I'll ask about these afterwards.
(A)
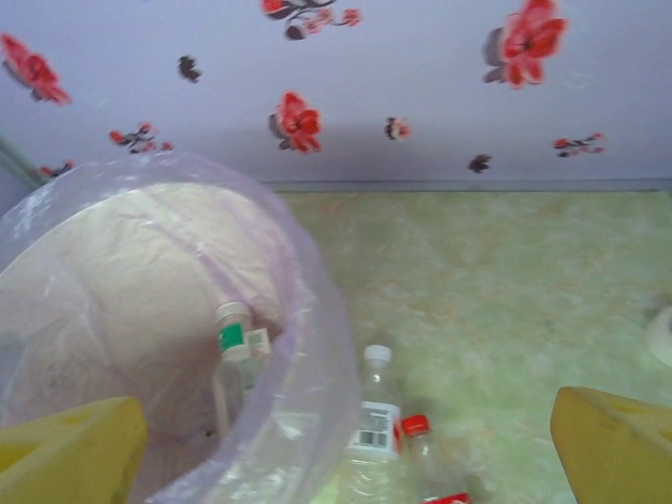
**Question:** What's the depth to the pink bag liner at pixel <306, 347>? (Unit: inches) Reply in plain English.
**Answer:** Seen from the camera, the pink bag liner at pixel <306, 347> lies at a depth of 8.9 in.

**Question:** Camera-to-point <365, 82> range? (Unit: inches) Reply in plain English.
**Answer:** Point <365, 82> has a depth from the camera of 22.2 in.

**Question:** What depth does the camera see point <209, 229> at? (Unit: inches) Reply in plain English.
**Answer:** From the lens, point <209, 229> is about 14.5 in away.

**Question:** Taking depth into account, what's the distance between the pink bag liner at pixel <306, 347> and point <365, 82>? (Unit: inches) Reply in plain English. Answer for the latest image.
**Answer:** The straight-line distance between the pink bag liner at pixel <306, 347> and point <365, 82> is 17.6 in.

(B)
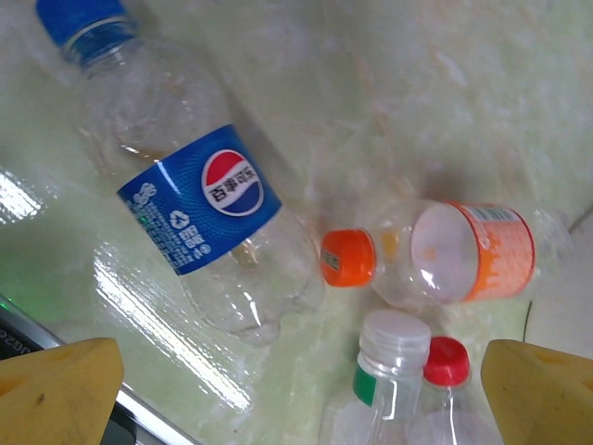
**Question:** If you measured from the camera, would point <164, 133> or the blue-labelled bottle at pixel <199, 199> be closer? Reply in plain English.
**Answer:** Depth-wise, of point <164, 133> and the blue-labelled bottle at pixel <199, 199>, the nearer is the blue-labelled bottle at pixel <199, 199>.

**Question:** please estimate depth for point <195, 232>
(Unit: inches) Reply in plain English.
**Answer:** The picture puts point <195, 232> at a depth of 5.4 in.

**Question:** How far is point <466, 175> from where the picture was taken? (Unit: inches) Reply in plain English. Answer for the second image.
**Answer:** Measured from the camera, point <466, 175> is 9.7 in away.

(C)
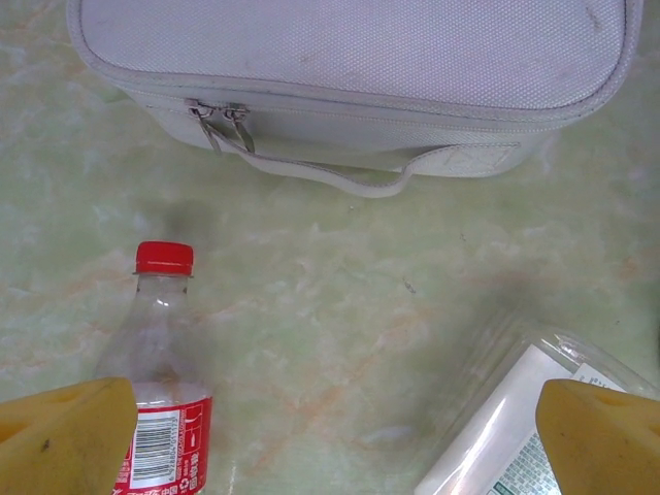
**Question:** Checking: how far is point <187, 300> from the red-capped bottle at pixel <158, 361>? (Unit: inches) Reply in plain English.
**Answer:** Measured in 3D, the distance from point <187, 300> to the red-capped bottle at pixel <158, 361> is 1.6 in.

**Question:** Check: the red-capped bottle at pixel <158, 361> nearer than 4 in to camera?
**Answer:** no

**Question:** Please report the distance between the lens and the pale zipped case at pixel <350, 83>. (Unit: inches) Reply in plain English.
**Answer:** The camera sees the pale zipped case at pixel <350, 83> at a depth of 6.8 in.

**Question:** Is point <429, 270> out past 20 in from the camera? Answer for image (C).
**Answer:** no

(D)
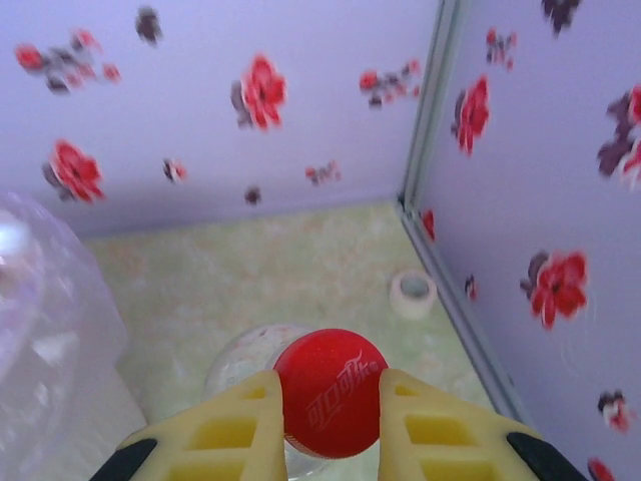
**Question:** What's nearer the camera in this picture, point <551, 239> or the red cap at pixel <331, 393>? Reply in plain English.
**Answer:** Of point <551, 239> and the red cap at pixel <331, 393>, the camera is closer to the red cap at pixel <331, 393>.

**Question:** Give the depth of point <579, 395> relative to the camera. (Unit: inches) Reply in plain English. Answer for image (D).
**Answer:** The camera sees point <579, 395> at a depth of 17.4 in.

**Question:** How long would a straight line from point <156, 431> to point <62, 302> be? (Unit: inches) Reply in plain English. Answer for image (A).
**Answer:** Measured point to point, point <156, 431> and point <62, 302> are 8.5 in apart.

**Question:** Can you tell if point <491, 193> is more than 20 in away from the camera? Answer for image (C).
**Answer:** no

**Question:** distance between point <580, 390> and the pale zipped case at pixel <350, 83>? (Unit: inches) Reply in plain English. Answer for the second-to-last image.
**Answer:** The distance of point <580, 390> from the pale zipped case at pixel <350, 83> is about 5.5 in.

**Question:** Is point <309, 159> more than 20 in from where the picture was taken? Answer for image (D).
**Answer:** yes

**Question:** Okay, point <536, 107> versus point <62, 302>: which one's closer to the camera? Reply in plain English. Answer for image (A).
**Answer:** Of point <62, 302> and point <536, 107>, the one nearer the lens is point <62, 302>.

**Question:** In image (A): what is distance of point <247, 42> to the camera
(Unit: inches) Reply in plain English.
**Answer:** The depth of point <247, 42> is 21.3 in.

